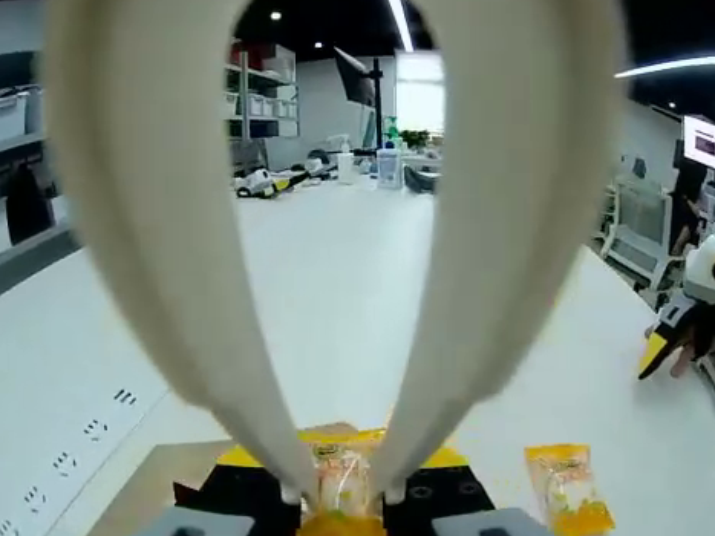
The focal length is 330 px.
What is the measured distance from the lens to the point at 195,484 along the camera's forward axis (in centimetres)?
12.6

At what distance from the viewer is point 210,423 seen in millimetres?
191

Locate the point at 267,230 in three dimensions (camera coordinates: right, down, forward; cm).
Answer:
(-17.9, -7.6, 62.3)

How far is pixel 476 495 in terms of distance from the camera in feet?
0.198

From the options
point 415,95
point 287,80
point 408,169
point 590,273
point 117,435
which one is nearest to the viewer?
point 117,435

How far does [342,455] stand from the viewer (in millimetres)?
105

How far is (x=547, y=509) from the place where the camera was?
11.8 centimetres

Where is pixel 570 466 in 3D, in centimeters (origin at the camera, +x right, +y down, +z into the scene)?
(13.0, 11.3, 13.3)

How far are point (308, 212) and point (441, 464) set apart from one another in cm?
72.0

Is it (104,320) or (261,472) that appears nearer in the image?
(261,472)

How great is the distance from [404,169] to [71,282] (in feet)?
3.204

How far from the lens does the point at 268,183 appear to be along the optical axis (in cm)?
92.4

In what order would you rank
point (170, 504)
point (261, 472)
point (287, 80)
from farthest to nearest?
point (287, 80) > point (170, 504) > point (261, 472)

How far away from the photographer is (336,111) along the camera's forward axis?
4.045 metres

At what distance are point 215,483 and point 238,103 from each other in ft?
11.408

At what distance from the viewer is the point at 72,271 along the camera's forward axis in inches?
17.87

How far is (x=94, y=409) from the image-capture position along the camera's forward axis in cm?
17.8

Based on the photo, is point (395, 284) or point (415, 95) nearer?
point (395, 284)

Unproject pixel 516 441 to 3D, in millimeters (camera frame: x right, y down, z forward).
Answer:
(110, 114, 176)

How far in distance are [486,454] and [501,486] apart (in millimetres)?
27

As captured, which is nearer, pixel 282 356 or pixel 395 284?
pixel 282 356

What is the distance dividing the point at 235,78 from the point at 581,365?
3633 millimetres

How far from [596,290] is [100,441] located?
0.603m
